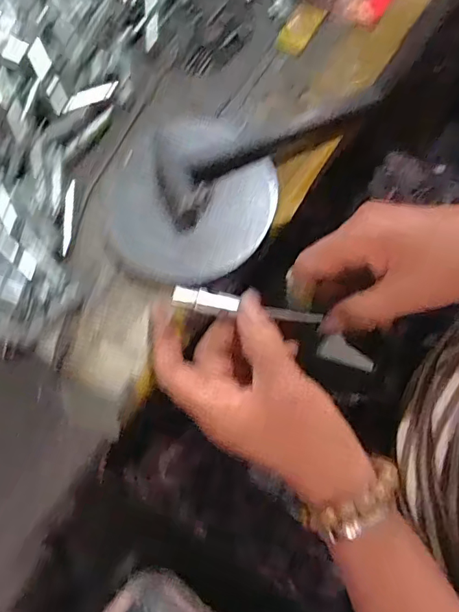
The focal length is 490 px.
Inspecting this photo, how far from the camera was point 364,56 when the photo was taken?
38.7 centimetres

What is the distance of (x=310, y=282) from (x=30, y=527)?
0.781ft

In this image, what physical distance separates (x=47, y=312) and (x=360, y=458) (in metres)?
0.225

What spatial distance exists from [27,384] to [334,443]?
0.204m

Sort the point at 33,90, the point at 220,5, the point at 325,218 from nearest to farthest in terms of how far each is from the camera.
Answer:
1. the point at 33,90
2. the point at 220,5
3. the point at 325,218

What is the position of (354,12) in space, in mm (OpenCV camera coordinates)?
(104, -242, 404)

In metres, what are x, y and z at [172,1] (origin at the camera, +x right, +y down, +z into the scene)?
(-0.048, -0.259, 0.416)

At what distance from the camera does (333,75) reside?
1.271ft

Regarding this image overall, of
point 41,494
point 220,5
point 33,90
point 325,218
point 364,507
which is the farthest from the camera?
point 325,218

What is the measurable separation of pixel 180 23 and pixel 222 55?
0.047m

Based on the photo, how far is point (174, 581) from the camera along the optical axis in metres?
0.578

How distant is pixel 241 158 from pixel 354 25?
160mm

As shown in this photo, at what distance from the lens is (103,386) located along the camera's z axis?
32.8 centimetres

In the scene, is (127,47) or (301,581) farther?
(301,581)

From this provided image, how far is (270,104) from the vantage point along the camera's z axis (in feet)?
1.249

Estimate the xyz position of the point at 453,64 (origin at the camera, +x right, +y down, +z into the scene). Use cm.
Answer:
(37.3, -40.2, 81.3)

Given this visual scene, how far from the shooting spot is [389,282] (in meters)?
0.297

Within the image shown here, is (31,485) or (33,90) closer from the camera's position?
(31,485)

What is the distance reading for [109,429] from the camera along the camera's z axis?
32.2 centimetres

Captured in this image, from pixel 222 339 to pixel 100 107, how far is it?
0.211 meters

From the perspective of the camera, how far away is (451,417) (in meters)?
0.380

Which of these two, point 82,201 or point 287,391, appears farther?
point 82,201

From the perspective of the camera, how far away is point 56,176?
36.5 centimetres
